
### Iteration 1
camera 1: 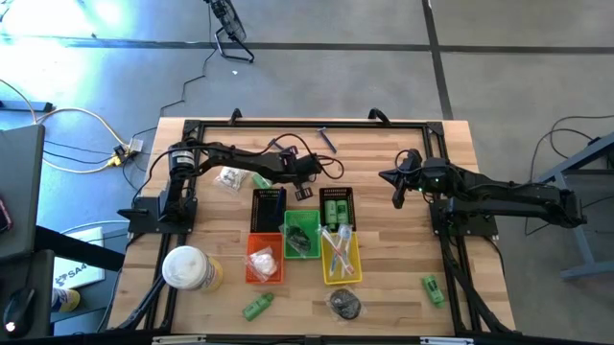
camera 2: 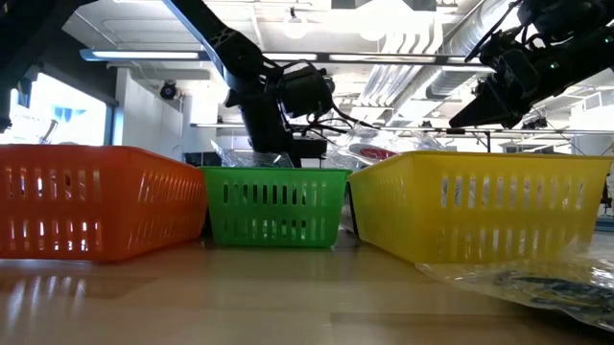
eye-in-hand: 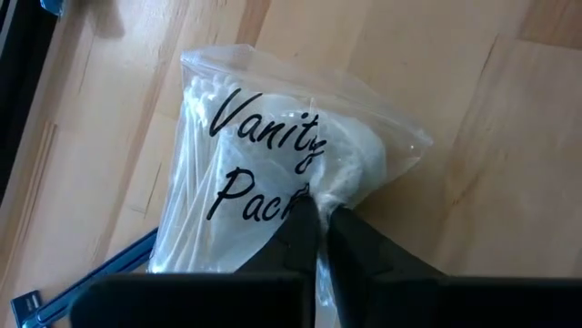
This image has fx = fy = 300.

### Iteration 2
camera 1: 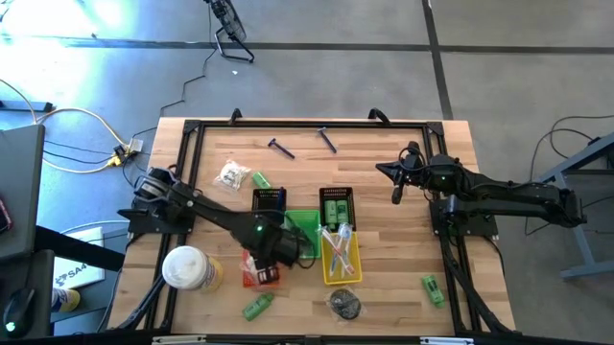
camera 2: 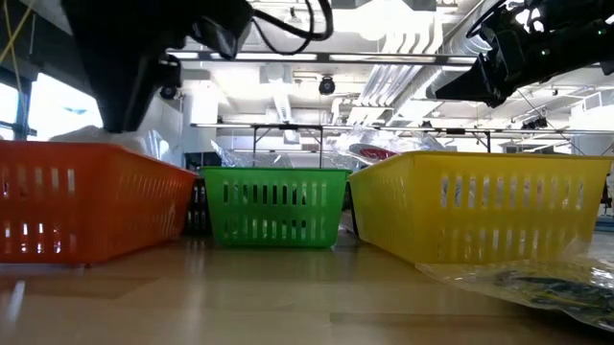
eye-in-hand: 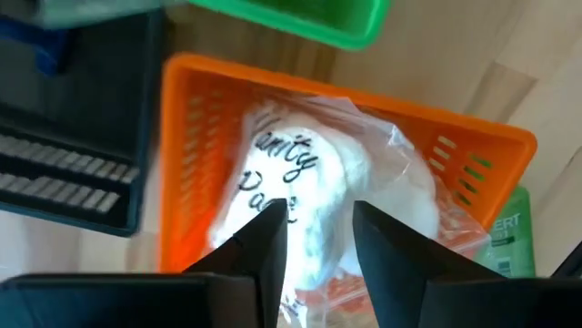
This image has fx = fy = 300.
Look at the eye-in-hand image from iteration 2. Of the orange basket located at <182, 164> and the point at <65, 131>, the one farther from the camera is the point at <65, 131>.
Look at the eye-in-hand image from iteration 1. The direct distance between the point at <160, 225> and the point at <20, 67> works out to 0.14 meters.
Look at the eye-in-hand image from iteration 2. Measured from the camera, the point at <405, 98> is 0.17 meters away.
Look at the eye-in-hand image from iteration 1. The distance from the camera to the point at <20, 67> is 0.17 meters.
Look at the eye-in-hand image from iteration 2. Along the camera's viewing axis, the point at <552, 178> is 0.19 meters out.
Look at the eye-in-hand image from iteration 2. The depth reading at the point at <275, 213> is 0.09 meters.
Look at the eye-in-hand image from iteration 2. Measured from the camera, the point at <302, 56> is 0.16 meters away.
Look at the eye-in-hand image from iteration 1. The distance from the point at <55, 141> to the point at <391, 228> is 0.18 meters.
